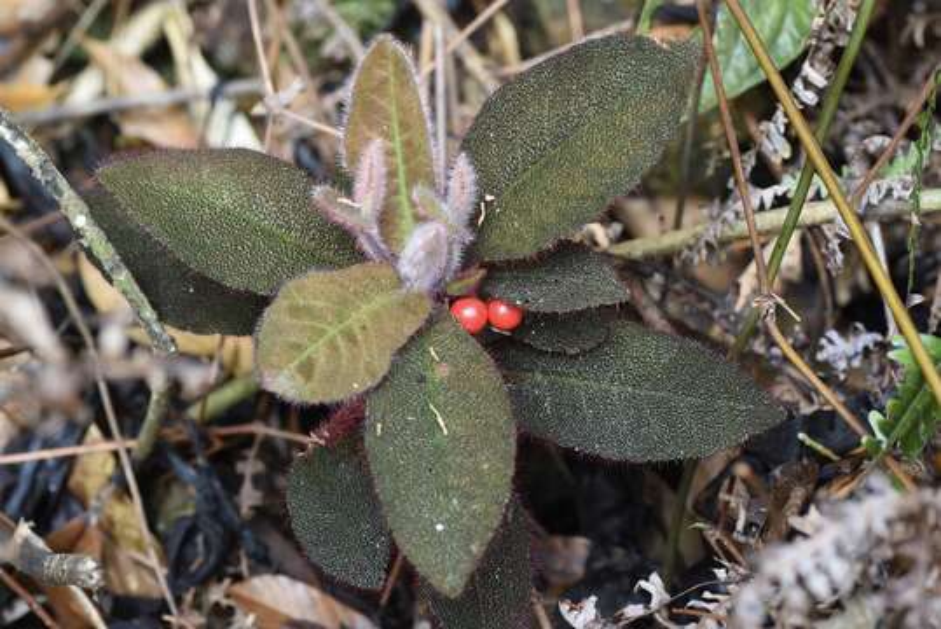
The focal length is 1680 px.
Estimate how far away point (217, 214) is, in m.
0.293
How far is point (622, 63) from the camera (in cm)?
29.1
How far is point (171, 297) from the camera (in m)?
0.315
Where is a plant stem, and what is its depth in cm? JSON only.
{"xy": [678, 519], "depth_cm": 32.7}
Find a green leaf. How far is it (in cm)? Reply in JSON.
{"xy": [636, 399], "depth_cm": 29.2}
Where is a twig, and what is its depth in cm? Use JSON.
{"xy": [896, 138], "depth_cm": 31.7}
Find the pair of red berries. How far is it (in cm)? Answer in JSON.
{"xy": [486, 315], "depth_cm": 29.6}
